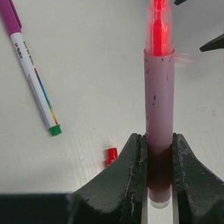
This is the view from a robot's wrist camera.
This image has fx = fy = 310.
How far is the magenta cap at (7, 12) located from point (75, 187)?
A) 13 inches
B) 7 inches
C) 27 inches
Answer:
B)
the camera and the pale pink pen at (160, 90) less than 10 inches apart?
A) No
B) Yes
Answer:
B)
How much farther off is point (118, 40) than point (170, 158)?
A) 13 inches
B) 35 inches
C) 21 inches
D) 8 inches
Answer:
D)
Which is farther away in this picture, point (63, 183) or point (201, 66)?
A) point (63, 183)
B) point (201, 66)
Answer:
B)
In this photo, does the magenta cap at (7, 12) lie less than 20 inches from the point the shot was taken from?
A) Yes
B) No
Answer:
A)
Report the depth value at point (75, 187).
A) 7 inches
B) 11 inches
Answer:
B)
Tell me how far into the scene point (1, 43) sits, measured from the camera.
A) 16 inches
B) 11 inches
C) 8 inches
Answer:
B)
I want to know how far point (17, 98) is from the camera.
A) 22 inches
B) 11 inches
Answer:
B)
